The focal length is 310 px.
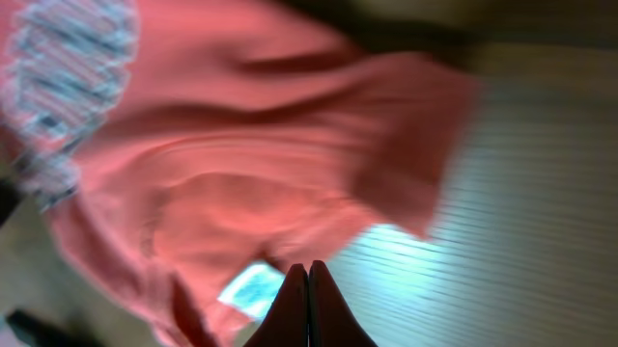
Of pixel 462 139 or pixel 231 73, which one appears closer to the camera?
pixel 462 139

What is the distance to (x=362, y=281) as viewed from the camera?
183mm

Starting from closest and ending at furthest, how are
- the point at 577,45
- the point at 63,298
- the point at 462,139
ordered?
the point at 577,45, the point at 462,139, the point at 63,298

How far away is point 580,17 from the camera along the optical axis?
0.322 feet

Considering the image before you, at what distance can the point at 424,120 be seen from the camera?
0.425 feet

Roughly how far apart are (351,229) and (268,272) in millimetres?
59

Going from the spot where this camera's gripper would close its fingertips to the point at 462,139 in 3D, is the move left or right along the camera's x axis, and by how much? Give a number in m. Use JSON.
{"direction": "right", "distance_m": 0.064}

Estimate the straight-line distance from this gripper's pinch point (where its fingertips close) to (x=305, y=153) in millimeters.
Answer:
70

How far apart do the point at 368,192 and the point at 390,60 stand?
59mm

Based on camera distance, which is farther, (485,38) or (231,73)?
(231,73)

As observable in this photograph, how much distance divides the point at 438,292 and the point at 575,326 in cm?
5.8

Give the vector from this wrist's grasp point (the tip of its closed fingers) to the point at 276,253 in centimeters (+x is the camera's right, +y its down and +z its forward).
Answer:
(-1.7, 1.2, 8.5)

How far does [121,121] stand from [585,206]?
0.236 m

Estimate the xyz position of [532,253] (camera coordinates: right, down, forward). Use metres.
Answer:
(0.099, 0.035, 0.135)

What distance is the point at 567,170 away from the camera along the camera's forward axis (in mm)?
117

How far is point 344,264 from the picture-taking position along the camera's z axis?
0.183m

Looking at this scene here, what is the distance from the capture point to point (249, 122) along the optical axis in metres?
0.154

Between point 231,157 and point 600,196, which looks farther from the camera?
point 231,157

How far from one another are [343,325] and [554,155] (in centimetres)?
10.9

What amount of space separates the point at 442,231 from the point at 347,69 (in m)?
0.088

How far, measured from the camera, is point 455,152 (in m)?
0.131

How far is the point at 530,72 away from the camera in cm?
10.9

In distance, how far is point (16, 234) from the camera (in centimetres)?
39.1

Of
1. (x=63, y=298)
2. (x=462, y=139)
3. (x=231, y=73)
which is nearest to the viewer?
(x=462, y=139)

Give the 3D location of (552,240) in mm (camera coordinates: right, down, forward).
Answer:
(103, 29, 130)

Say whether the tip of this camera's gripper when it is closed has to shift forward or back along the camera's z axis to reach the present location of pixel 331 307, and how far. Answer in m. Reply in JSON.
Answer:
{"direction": "back", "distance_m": 0.027}

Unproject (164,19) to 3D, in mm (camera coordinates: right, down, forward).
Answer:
(-69, -75, 152)
